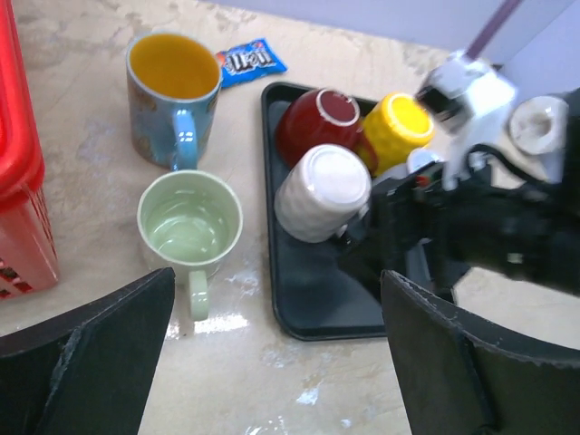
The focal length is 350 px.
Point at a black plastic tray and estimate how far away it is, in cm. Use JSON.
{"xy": [308, 294], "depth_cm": 39.8}
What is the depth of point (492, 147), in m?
0.234
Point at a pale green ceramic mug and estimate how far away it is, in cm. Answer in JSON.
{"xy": [189, 225], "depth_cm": 37.8}
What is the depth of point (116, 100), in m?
0.413
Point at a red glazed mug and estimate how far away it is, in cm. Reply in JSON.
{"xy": [319, 122], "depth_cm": 41.0}
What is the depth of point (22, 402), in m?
0.064
